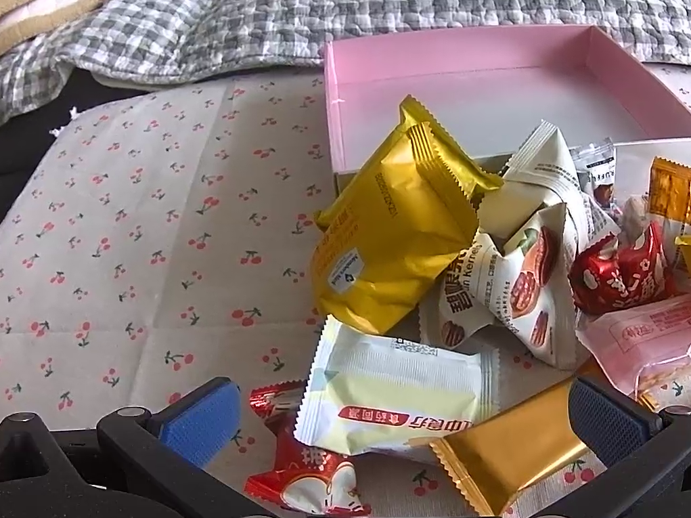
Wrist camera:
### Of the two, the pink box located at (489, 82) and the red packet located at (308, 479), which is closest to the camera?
The red packet

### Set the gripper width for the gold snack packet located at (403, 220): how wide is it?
5.6 centimetres

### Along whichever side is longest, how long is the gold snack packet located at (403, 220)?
8.7 centimetres

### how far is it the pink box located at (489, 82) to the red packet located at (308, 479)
36.0 centimetres

